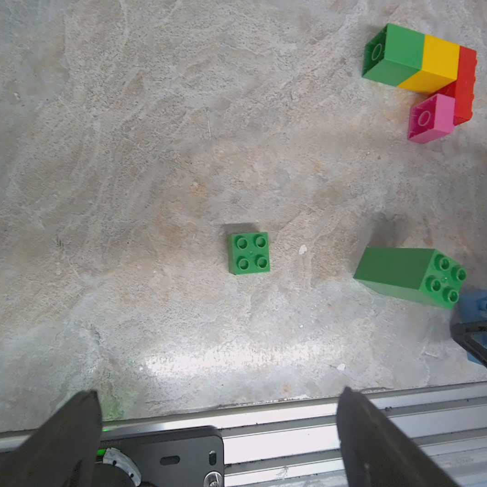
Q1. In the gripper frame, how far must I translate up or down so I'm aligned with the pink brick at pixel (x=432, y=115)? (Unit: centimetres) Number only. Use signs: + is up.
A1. +4.8

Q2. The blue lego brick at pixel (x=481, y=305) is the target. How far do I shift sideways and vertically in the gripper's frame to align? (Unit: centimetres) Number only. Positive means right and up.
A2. +26.0, -11.2

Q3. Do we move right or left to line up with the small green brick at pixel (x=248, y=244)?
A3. right

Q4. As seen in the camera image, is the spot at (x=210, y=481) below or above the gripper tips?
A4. below

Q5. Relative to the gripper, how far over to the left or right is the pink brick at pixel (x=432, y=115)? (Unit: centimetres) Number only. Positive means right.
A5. +20.0

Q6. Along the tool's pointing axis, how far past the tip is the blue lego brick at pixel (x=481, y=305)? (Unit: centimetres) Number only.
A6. 17.6

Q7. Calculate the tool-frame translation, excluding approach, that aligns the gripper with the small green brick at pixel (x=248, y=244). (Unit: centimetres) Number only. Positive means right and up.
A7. +2.5, -3.7

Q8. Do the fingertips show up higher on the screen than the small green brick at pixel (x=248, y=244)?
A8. no

